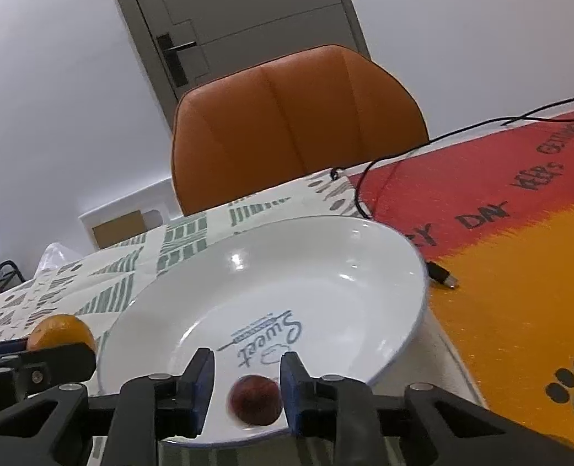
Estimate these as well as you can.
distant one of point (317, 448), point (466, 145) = Point (466, 145).
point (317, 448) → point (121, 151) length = 165.6 cm.
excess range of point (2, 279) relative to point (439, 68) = 49.8 cm.
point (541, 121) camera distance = 48.0 cm.
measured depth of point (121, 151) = 160.8 cm.
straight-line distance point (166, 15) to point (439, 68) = 104.2 cm.
